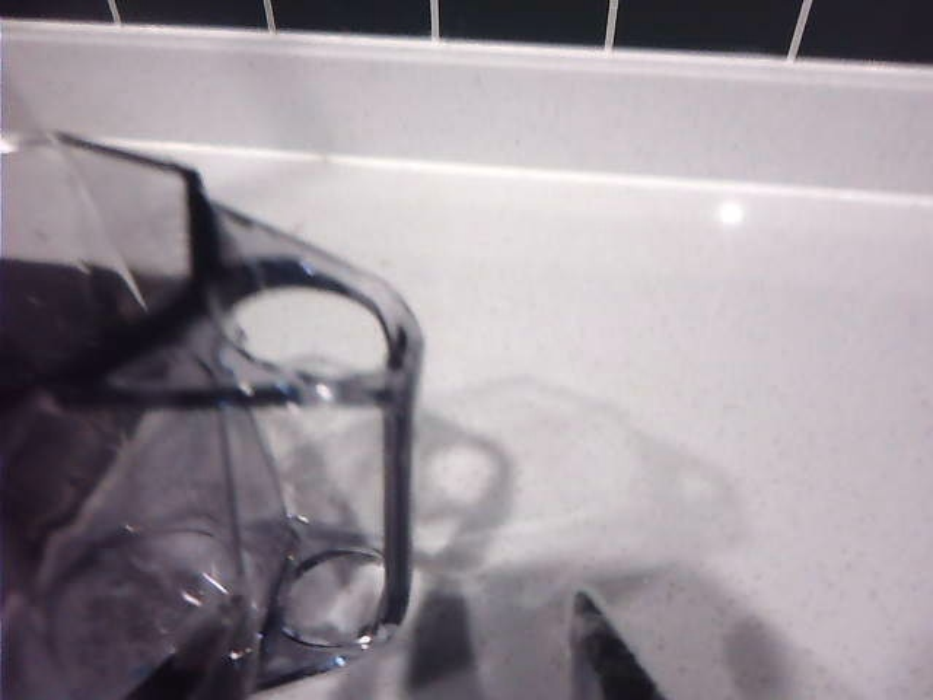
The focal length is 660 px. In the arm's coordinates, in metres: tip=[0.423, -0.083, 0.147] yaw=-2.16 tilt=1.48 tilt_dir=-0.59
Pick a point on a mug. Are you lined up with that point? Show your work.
Mug: pixel (219, 481)
Going straight down, the gripper lands: below the picture
Error right in the picture ≈ -0.062 m
Error up in the picture ≈ 0.067 m
Picture right, in the arm's axes = (cos(yaw), sin(yaw)) = (cos(-2.16), sin(-2.16)) = (-0.556, -0.831)
Picture up, in the arm's axes = (-sin(yaw), cos(yaw)) = (0.831, -0.556)
Move = error right * picture right + error up * picture up = -0.062 * (-0.556, -0.831) + 0.067 * (0.831, -0.556) = (0.090, 0.014) m
Goal = tip + move = (0.423, -0.083) + (0.090, 0.014) = (0.513, -0.069) m
Distance to move = sqrt(0.090^2 + 0.014^2) = 0.091 m
Lined up (within 0.02 m)? 0.091 >= 0.02, so no
